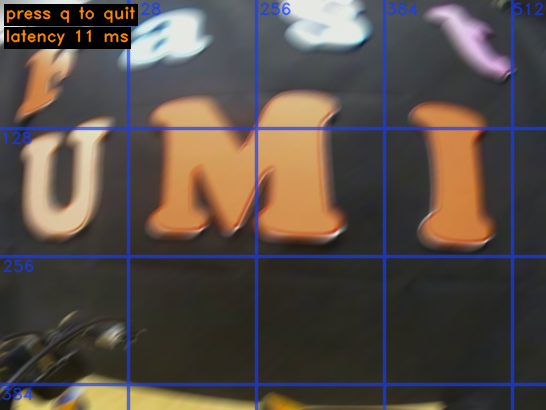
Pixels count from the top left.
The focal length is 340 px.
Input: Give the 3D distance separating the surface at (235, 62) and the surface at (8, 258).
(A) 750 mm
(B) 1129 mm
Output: (A) 750 mm
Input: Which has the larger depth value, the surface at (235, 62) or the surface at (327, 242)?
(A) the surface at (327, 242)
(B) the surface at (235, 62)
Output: (B) the surface at (235, 62)
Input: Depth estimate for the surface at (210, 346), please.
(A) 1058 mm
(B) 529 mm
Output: (B) 529 mm
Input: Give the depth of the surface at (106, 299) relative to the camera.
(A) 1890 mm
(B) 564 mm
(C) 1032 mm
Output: (B) 564 mm
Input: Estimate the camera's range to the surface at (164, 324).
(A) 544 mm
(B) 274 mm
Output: (A) 544 mm
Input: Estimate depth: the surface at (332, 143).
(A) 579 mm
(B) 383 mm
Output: (A) 579 mm
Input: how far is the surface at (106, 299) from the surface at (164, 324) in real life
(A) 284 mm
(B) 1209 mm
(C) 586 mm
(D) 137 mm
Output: (D) 137 mm
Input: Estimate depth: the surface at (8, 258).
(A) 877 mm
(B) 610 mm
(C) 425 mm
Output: (B) 610 mm
